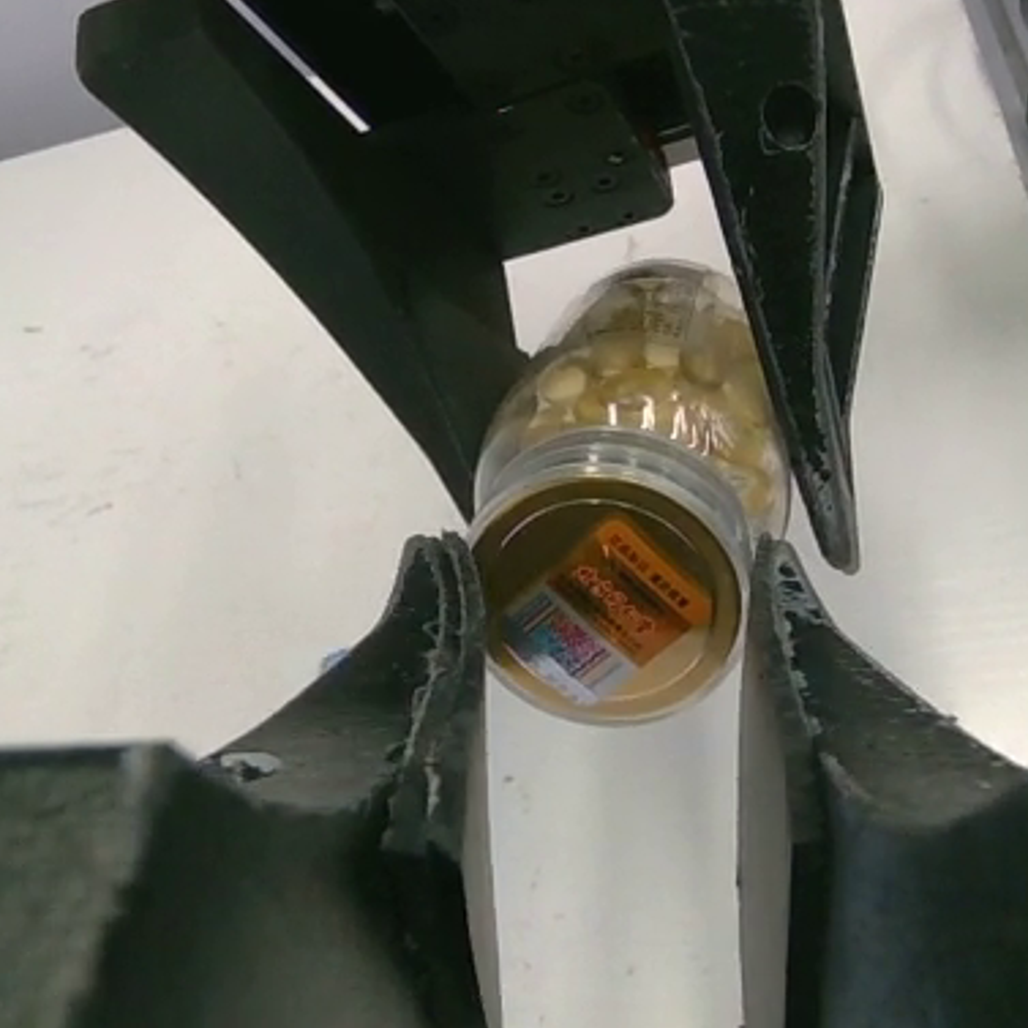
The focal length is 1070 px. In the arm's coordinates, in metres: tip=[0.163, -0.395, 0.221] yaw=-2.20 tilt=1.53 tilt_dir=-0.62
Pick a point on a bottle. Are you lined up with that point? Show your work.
Bottle: at (636, 475)
Spot straight below the gripper: (634, 568)
Gap right in the image ≈ 0.005 m
Gap up in the image ≈ 0.001 m
Image right, in the arm's axes = (cos(yaw), sin(yaw)) = (cos(-2.20), sin(-2.20)) = (-0.589, -0.808)
Image up, in the arm's axes = (-sin(yaw), cos(yaw)) = (0.808, -0.589)
Move = gap right × image right + gap up × image up = 0.005 × (-0.589, -0.808) + 0.001 × (0.808, -0.589) = (-0.002, -0.005) m
Goal = tip + move = (0.163, -0.395) + (-0.002, -0.005) = (0.161, -0.400) m
Length of the move = √((-0.002)² + (-0.005)²) = 0.005 m
Lined up (within 0.02 m)? 0.005 < 0.02, so yes
